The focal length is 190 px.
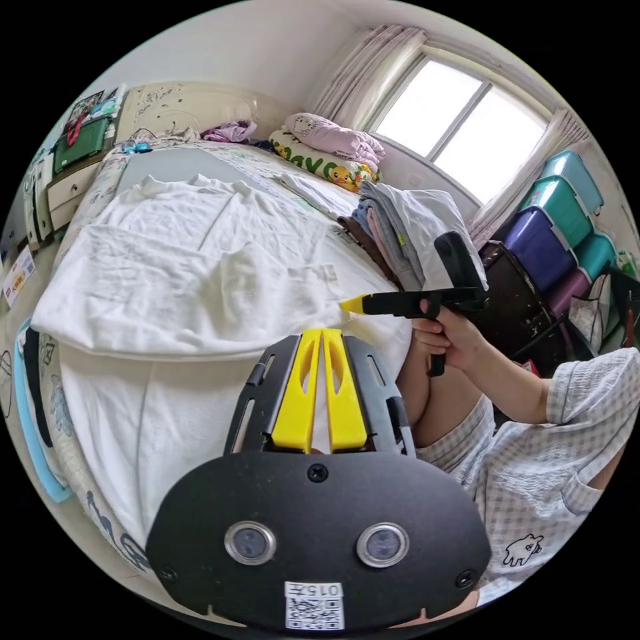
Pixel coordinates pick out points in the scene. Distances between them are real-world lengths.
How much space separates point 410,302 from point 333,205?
0.613 metres

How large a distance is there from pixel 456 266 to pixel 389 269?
1.030 ft

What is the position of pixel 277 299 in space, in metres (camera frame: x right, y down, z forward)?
(-0.059, -0.036, 0.241)

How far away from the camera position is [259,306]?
218mm

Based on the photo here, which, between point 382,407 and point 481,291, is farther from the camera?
point 481,291

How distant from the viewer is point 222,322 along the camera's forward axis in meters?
0.194

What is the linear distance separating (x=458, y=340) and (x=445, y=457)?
1.092 feet

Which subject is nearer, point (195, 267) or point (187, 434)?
point (187, 434)

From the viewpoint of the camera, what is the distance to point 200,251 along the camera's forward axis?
0.791 ft

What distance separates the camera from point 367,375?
0.282ft

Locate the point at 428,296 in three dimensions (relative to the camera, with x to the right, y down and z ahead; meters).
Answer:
(0.122, -0.034, 0.193)

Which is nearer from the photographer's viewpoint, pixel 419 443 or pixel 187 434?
pixel 187 434

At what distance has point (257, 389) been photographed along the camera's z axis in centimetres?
7.9

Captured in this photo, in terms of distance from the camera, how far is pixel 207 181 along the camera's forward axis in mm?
363

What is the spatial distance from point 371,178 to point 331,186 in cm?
51.0

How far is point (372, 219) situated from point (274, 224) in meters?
0.312

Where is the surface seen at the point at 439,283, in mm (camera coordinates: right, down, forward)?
(292, -107, 407)

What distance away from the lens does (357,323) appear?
289 millimetres

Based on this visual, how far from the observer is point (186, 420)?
12.3 cm

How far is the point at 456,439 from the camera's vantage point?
310 millimetres

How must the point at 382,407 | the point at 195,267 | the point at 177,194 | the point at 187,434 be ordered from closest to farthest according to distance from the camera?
the point at 382,407 → the point at 187,434 → the point at 195,267 → the point at 177,194

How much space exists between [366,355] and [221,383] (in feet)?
0.454

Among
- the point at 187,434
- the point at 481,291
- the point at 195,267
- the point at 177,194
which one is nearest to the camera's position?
the point at 187,434
